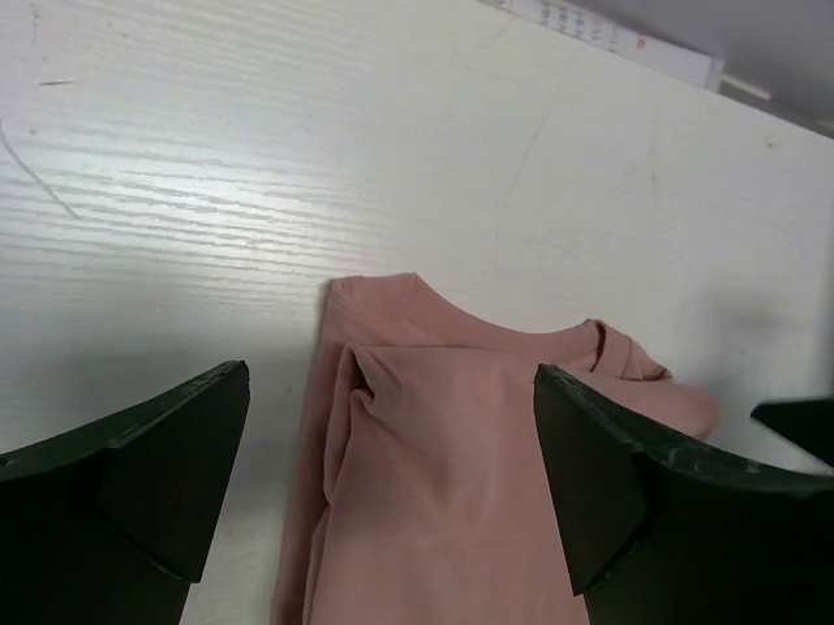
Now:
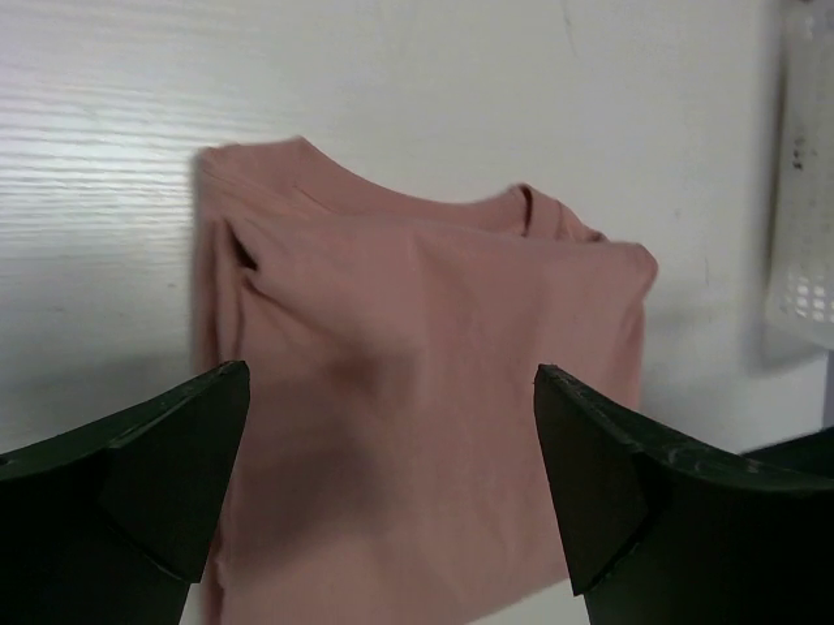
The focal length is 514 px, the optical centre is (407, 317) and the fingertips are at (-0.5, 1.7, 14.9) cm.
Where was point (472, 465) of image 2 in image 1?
[521, 584]
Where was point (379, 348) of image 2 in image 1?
[458, 468]
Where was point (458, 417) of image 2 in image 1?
[513, 535]
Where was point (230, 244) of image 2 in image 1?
[348, 367]
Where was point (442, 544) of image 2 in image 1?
out of view
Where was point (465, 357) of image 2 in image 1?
[528, 479]
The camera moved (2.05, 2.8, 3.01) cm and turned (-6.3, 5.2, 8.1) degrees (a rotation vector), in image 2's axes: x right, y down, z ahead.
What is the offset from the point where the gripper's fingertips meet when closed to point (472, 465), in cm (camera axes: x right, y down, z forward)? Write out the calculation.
Same point in image 1: (521, 584)
Lens distortion: small, but the shift is too small to rely on once the turn is undone
Depth ≈ 26.8 cm
Right of the camera = (x − centre x) × depth / focal length = (472 − 407) × 26.8 / 514 = 3.4 cm
Down from the camera = (y − centre y) × depth / focal length = (465 − 317) × 26.8 / 514 = 7.7 cm
From the fingertips = (right, down, depth) − fingertips = (3.4, 7.7, 26.8) − (-0.5, 1.7, 14.9) = (3.9, 6.0, 11.9) cm
Between the fingers? no
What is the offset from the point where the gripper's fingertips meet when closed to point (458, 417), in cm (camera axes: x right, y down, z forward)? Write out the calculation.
Same point in image 1: (513, 535)
Lens distortion: small
Corrected for the turn = (513, 535) rotated by (6.3, -5.2, -8.1) degrees = (486, 456)
Parallax in y = 456 − 417 = 39 px
Pixels from centre = 456 − 317 = 139 px
Depth = (focal length × move down − pixels from centre × move ahead) / parallax = (514 × 2.8 − 139 × 3.01) / 39 = (1439.2 − 418.39) / 39 = 1020.81 / 39 = 26.2 cm
Right of the camera = (x − centre x) × depth / focal length = (458 − 407) × 26.2 / 514 = 2.6 cm
Down from the camera = (y − centre y) × depth / focal length = (417 − 317) × 26.2 / 514 = 5.1 cm
From the fingertips = (right, down, depth) − fingertips = (2.6, 5.1, 26.2) − (-0.5, 1.7, 14.9) = (3.1, 3.4, 11.3) cm
Between the fingers? no
